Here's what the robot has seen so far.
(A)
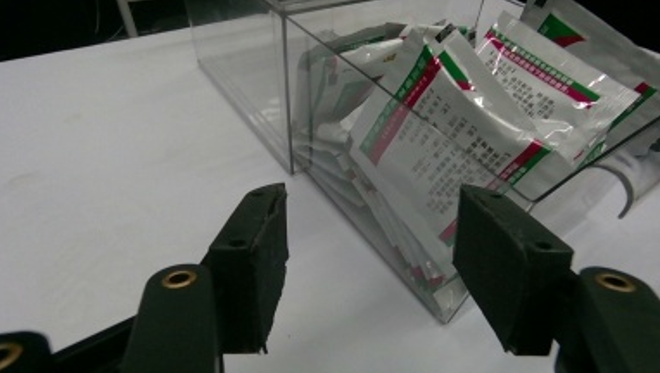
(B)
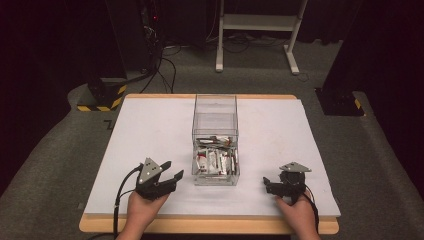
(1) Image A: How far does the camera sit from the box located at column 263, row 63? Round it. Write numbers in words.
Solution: Twenty-two centimetres
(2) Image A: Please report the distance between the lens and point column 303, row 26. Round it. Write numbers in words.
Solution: Nineteen centimetres
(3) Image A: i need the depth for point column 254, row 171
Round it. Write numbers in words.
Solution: Twenty-six centimetres
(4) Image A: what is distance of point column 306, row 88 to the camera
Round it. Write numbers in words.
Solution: Twenty centimetres
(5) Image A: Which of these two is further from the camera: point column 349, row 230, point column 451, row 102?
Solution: Point column 349, row 230
